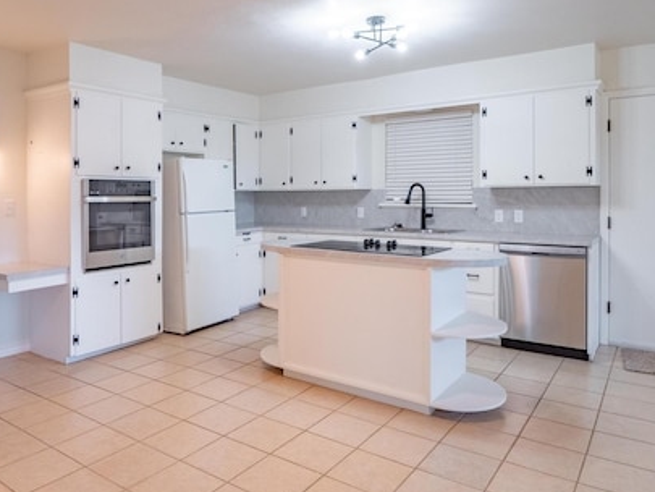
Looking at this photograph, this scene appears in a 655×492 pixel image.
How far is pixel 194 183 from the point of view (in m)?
4.92

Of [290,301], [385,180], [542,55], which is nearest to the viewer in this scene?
[290,301]

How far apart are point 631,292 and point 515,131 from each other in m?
1.63

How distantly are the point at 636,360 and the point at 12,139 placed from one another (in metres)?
5.26

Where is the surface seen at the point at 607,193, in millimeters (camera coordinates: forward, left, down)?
(4831, -2331, -460)

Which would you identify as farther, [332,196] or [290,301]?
[332,196]

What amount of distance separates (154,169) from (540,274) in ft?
11.0

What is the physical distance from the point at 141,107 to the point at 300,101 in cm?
214

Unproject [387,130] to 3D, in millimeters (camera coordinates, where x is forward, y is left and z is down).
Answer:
(5903, -634, -1266)

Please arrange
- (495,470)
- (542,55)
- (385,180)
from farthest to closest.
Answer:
(385,180) → (542,55) → (495,470)

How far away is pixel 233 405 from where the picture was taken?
342 centimetres

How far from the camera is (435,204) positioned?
18.6 feet

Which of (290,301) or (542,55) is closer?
(290,301)

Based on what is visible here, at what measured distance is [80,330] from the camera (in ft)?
13.6

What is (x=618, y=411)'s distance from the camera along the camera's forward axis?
11.6ft

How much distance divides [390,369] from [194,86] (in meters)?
3.68

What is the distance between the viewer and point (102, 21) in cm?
346

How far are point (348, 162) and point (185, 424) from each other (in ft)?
11.4

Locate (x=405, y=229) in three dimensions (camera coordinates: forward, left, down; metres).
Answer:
(5.66, -0.77, -0.19)

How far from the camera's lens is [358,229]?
19.9 ft

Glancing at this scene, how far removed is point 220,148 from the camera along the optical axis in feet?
19.3

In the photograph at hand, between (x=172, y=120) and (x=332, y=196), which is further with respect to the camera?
(x=332, y=196)

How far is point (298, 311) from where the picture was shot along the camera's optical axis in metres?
3.81
